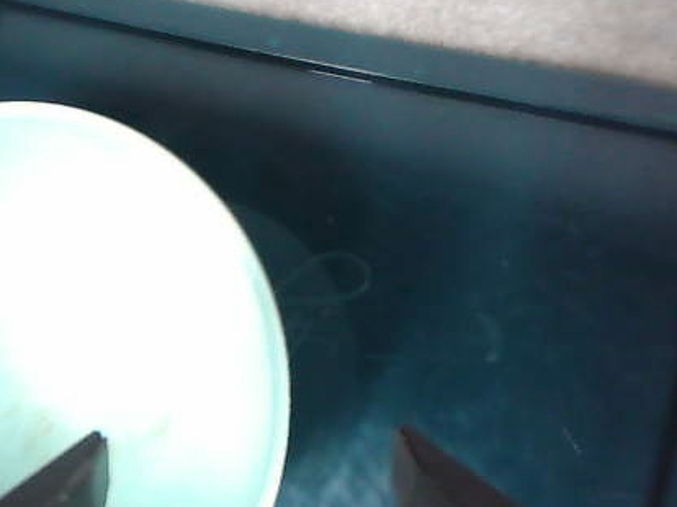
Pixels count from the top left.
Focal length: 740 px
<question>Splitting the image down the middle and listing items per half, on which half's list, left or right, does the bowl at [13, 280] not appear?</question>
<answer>Right</answer>
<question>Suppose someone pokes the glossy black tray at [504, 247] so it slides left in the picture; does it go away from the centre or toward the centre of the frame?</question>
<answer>Toward the centre</answer>
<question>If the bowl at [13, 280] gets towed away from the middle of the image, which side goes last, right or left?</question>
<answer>Right</answer>
